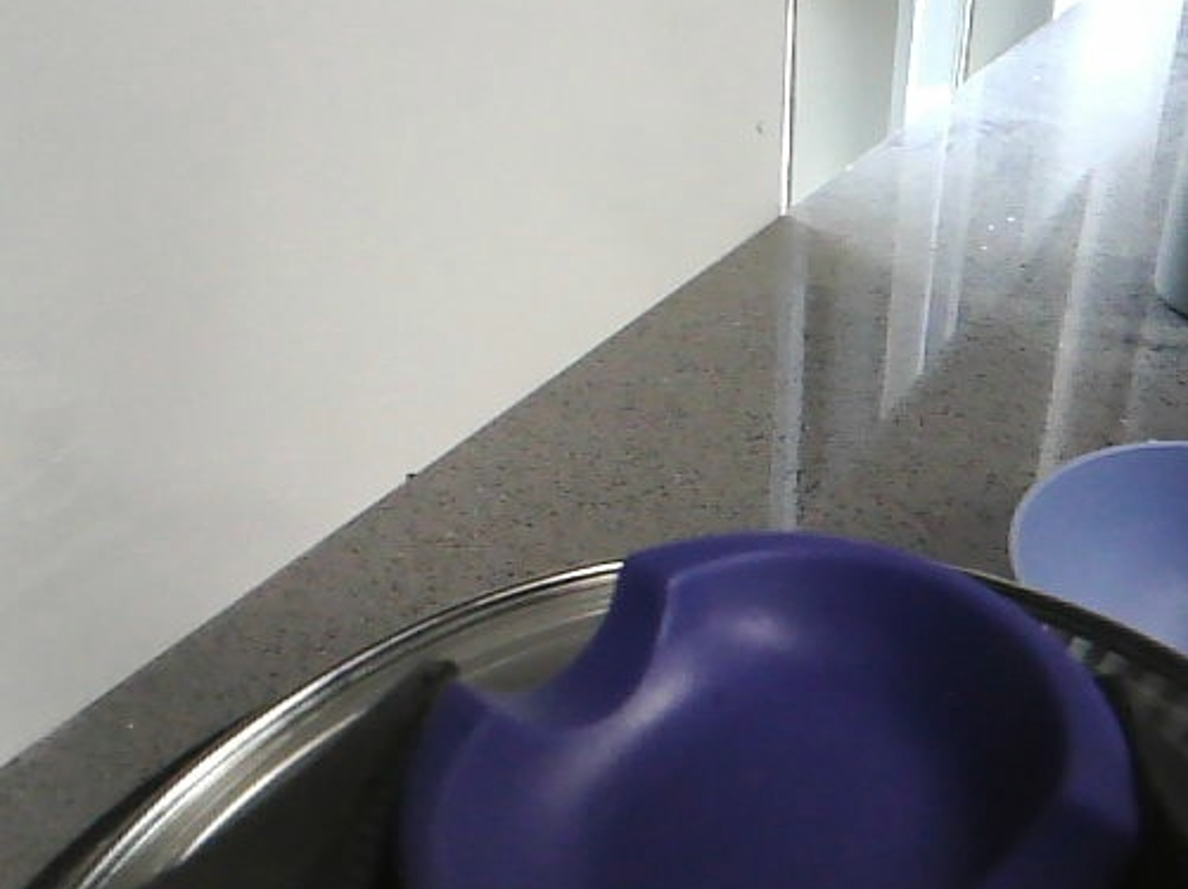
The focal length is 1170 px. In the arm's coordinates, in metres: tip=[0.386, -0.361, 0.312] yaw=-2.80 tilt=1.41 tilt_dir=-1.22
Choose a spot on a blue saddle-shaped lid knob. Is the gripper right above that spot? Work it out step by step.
Blue saddle-shaped lid knob: pixel (819, 795)
Spot straight below the gripper: (756, 749)
Error right in the image ≈ 0.005 m
Error up in the image ≈ -0.016 m
Image right, in the arm's axes = (cos(yaw), sin(yaw)) = (cos(-2.80), sin(-2.80)) = (-0.942, -0.335)
Image up, in the arm's axes = (-sin(yaw), cos(yaw)) = (0.335, -0.942)
Move = error right · image right + error up · image up = 0.005 · (-0.942, -0.335) + (-0.016) · (0.335, -0.942) = (-0.010, 0.013) m
Target = tip + move = (0.386, -0.361) + (-0.010, 0.013) = (0.376, -0.348) m
Length of the move = √((-0.010)² + 0.013²) = 0.016 m
Lined up (within 0.02 m)? 0.016 < 0.02, so yes
